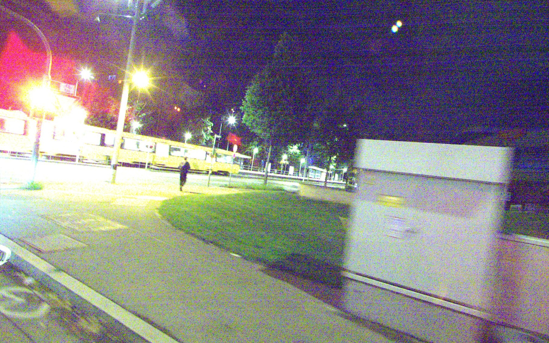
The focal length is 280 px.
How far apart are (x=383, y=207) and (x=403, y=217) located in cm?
22

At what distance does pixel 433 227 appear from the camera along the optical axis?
2814mm

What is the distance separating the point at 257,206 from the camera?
765cm

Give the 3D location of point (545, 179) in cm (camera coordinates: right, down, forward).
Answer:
(3609, 7, 3772)

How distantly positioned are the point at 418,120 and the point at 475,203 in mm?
941

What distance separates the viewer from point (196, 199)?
32.9 feet

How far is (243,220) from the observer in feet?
21.4

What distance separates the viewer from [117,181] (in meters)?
17.0

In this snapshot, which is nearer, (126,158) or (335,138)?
(126,158)

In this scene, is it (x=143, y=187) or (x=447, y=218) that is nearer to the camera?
(x=447, y=218)

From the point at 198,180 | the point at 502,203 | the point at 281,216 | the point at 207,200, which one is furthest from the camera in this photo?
the point at 198,180

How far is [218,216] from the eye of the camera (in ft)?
22.7

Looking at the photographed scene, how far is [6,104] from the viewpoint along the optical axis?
4133 centimetres

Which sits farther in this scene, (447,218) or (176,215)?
(176,215)

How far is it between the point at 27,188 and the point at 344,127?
109 ft

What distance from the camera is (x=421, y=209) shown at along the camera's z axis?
2878 millimetres

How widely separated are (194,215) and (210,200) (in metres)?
2.38

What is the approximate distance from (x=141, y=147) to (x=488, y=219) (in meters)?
34.8

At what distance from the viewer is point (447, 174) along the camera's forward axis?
274 cm

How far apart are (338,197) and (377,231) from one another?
558 cm

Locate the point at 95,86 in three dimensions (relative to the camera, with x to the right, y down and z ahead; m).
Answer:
(-30.80, -15.27, 48.34)

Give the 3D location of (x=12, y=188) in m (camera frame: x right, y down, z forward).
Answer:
(-8.70, 0.30, 9.32)

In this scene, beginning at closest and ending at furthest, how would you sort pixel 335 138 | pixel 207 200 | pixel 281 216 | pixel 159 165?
pixel 281 216
pixel 207 200
pixel 159 165
pixel 335 138
